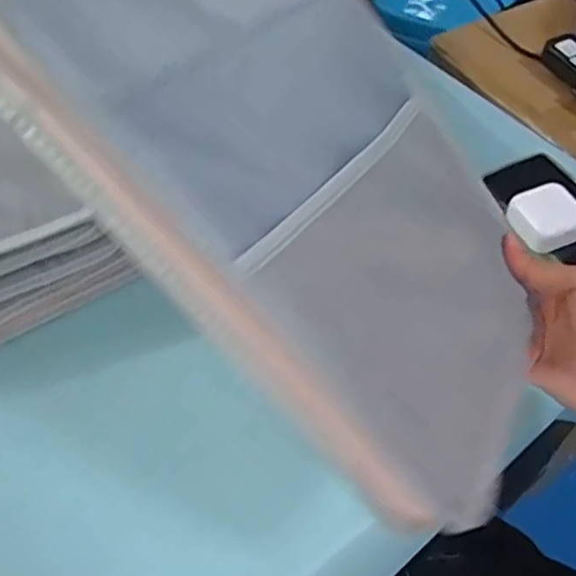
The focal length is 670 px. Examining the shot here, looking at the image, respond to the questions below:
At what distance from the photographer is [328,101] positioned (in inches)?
13.91

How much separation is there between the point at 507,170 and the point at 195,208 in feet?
1.391

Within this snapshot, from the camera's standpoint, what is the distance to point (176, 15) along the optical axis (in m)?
0.309

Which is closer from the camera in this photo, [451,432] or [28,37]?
[28,37]

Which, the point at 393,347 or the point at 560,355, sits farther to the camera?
the point at 560,355

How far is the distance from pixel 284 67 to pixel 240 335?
0.147 meters

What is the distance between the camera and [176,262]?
0.277m

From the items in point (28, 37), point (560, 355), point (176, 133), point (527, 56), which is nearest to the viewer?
point (28, 37)

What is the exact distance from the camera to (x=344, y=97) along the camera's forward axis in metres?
0.364

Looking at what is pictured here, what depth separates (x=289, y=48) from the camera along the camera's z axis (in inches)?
13.91

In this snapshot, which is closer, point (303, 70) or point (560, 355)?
point (303, 70)

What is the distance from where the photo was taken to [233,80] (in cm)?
31.4

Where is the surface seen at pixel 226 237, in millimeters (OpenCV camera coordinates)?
(-25, -21, 277)

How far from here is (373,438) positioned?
29.1cm

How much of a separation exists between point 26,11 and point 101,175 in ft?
0.210

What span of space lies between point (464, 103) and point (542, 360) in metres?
0.346

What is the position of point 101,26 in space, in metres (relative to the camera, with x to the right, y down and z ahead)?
(-0.075, -0.106, 0.273)

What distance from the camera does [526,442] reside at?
1.696 ft

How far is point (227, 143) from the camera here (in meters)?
0.293

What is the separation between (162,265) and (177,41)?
0.104m

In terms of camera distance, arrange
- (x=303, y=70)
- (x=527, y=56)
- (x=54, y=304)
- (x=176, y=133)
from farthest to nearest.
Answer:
(x=527, y=56) > (x=54, y=304) > (x=303, y=70) > (x=176, y=133)

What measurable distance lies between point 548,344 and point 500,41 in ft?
1.688

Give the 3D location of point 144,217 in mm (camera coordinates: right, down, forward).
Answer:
(-58, -28, 273)
